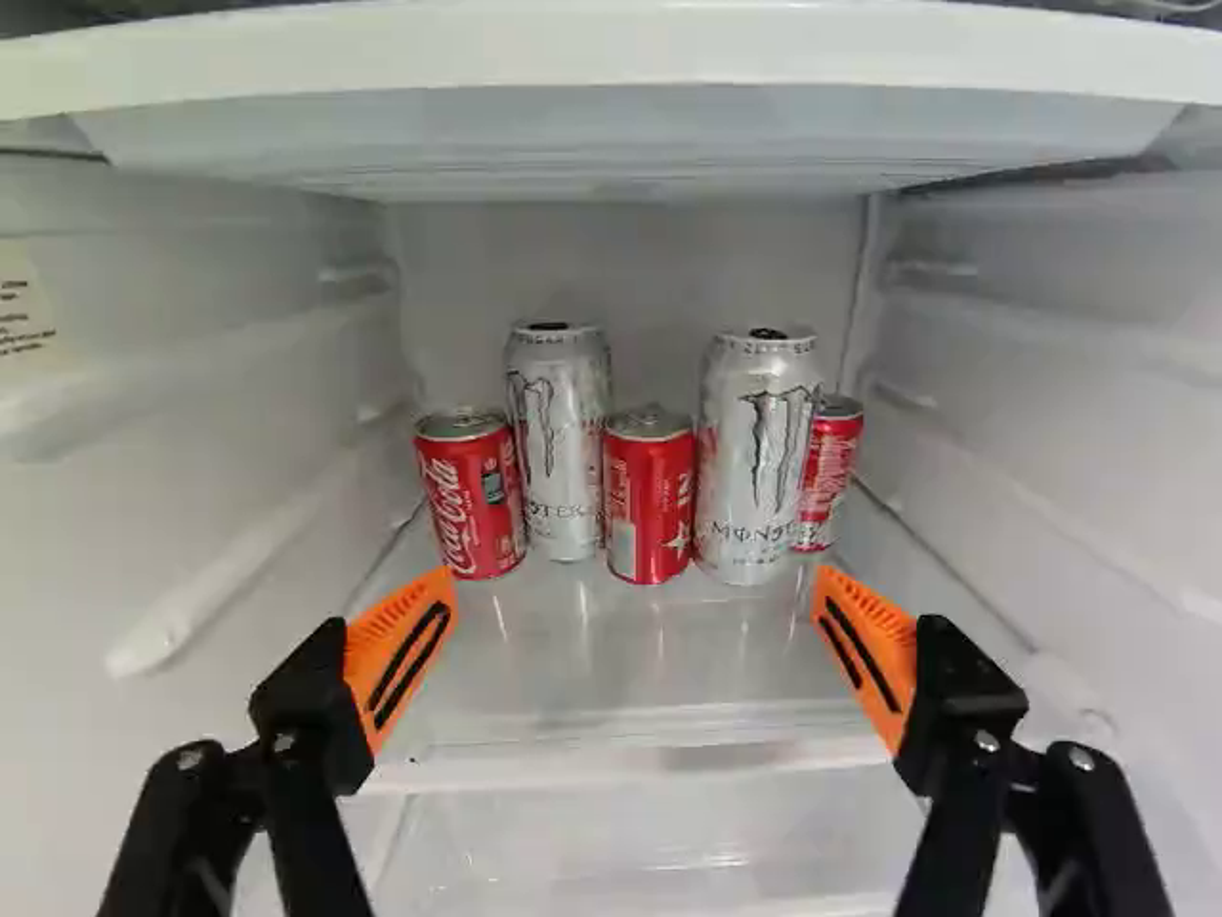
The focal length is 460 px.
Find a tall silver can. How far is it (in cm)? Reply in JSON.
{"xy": [558, 362], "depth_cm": 25.3}
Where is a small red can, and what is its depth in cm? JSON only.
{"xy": [837, 425], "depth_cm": 27.9}
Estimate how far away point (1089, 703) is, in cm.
21.1
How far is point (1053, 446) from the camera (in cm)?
22.7
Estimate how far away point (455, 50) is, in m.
0.09
